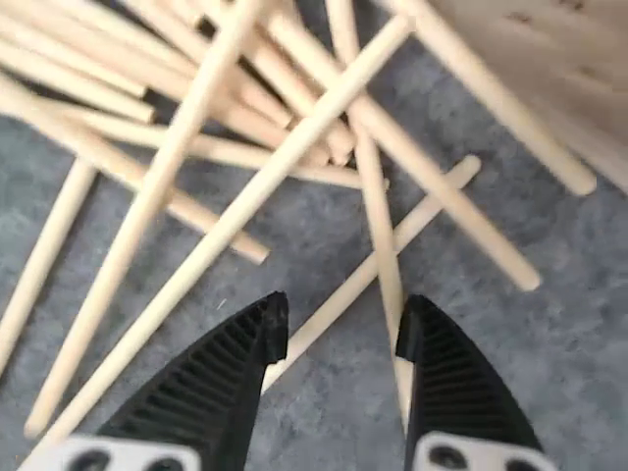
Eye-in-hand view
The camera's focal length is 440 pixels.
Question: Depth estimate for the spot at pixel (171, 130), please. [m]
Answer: That's 0.103 metres.

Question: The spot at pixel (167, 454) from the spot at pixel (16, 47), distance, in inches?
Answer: Approximately 3.8 inches.

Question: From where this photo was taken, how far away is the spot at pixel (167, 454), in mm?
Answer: Close to 72 millimetres.

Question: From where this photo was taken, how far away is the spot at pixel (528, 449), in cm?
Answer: Approximately 7.4 centimetres.

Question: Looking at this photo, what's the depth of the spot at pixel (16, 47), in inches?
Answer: Looks like 4.0 inches.

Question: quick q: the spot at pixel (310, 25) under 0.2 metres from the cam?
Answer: Yes.

